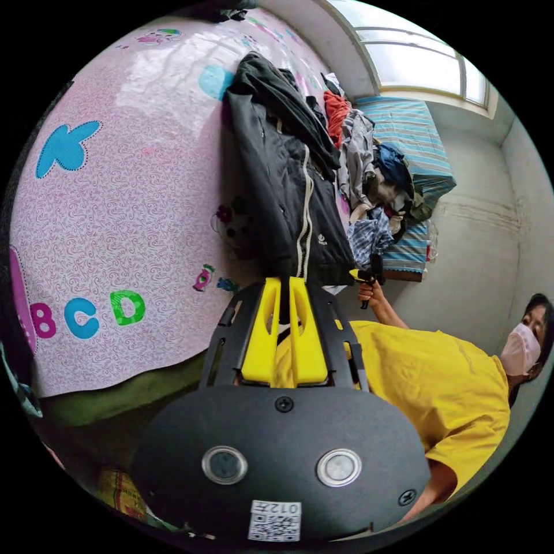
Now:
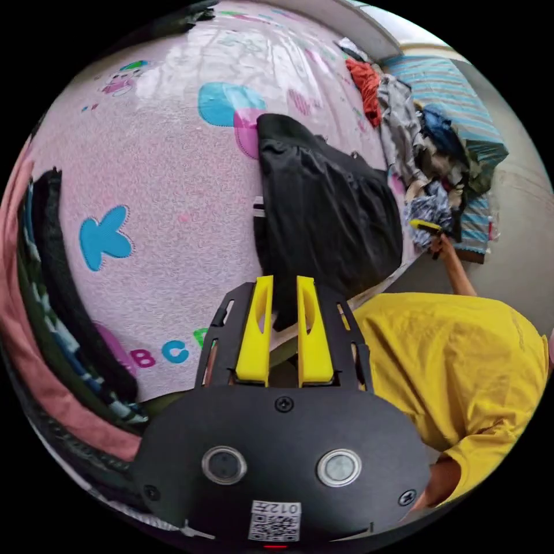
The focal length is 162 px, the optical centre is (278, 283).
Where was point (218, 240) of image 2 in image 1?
[173, 184]
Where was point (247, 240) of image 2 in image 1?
[204, 195]
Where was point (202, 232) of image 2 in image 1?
[160, 170]
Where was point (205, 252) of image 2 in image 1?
[155, 190]
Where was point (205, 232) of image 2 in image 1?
[163, 171]
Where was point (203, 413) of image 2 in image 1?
on the gripper
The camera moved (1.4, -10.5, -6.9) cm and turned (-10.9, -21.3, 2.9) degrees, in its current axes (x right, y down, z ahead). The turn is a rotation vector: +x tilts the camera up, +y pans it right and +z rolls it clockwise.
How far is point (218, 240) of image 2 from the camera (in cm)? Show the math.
In image 1: (173, 184)
Lens distortion: too large to triangulate
Depth by eye ~ 27.2 cm
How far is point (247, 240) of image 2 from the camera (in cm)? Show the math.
In image 1: (204, 195)
Lens distortion: too large to triangulate
Depth by eye ~ 30.1 cm
